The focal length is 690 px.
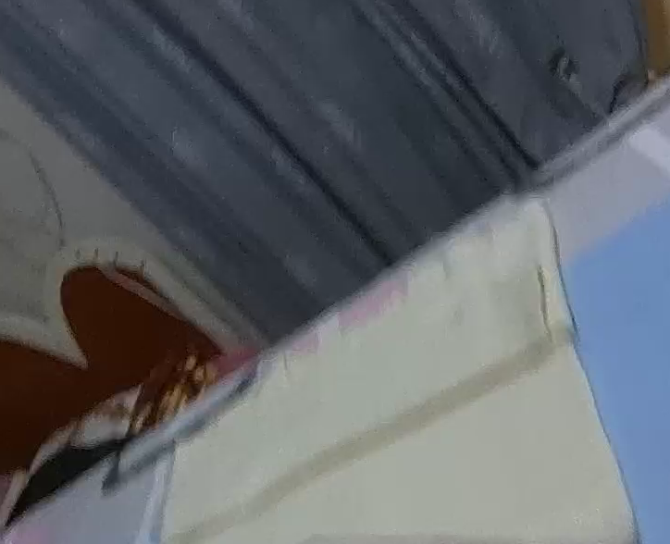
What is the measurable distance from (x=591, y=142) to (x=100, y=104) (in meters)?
1.139

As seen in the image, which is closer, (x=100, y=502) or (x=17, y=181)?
(x=100, y=502)

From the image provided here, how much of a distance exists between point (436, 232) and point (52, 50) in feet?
3.049

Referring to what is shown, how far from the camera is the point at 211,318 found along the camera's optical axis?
1.711 metres

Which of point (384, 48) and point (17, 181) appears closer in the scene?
point (384, 48)

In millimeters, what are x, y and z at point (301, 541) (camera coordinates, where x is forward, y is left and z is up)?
(443, 22, -182)

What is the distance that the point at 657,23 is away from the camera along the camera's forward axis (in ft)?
4.153

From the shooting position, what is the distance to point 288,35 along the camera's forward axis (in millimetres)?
1370

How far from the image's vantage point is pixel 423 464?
422 millimetres

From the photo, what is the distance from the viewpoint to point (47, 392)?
5.990ft

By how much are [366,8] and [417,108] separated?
0.240 m

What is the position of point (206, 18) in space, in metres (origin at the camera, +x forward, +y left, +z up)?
(1.339, 0.252, 0.529)

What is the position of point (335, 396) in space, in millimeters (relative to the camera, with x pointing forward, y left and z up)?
(564, -1, -103)

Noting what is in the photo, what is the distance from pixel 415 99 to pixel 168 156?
0.534m

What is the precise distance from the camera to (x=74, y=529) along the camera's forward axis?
2.435 feet

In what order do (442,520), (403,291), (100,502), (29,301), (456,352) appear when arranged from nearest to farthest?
(442,520) < (456,352) < (403,291) < (100,502) < (29,301)

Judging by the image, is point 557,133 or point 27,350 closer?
point 557,133

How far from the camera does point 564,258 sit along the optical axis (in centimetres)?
49.0

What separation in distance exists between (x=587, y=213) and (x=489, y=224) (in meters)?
0.112

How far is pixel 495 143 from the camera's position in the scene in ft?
4.649

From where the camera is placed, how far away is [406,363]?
20.86 inches

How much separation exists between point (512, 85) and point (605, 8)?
0.253m

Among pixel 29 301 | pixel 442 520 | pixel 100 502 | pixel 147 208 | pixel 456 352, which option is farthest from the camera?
pixel 29 301
